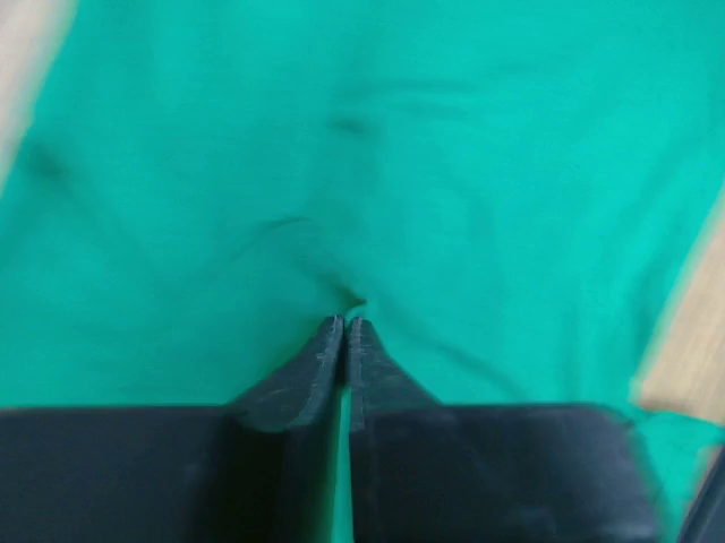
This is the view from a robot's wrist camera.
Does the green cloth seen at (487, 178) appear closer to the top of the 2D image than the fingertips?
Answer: Yes.
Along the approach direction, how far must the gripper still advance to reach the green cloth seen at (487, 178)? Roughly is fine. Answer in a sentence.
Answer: The approach depth from the fingertips to the green cloth seen at (487, 178) is about 9 centimeters.
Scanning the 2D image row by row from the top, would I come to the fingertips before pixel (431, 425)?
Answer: Yes.
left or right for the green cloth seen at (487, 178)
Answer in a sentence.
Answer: In the photo, the green cloth seen at (487, 178) is found to the right of the gripper.
